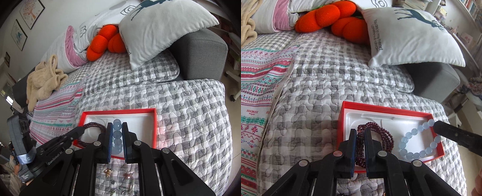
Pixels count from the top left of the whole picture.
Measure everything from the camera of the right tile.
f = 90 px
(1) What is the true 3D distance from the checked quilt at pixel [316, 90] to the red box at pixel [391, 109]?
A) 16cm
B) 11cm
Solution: A
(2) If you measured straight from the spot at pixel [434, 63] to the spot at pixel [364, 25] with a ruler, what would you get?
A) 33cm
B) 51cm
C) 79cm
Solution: A
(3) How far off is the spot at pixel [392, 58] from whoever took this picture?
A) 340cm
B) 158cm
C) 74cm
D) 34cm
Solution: D
